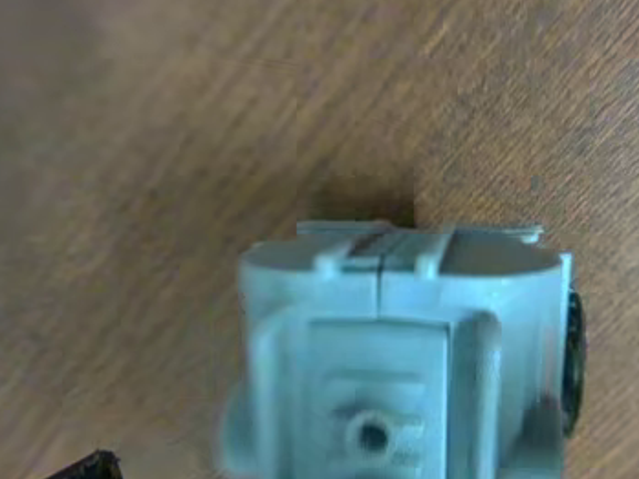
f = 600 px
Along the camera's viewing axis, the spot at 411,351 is 72 millimetres out.
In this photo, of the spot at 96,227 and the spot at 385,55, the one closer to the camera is the spot at 385,55.
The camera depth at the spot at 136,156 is 155 millimetres.
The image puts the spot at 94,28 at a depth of 153 millimetres.
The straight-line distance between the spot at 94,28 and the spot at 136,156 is 31 millimetres.
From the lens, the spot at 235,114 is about 146 millimetres away.
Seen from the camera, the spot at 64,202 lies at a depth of 163 millimetres.
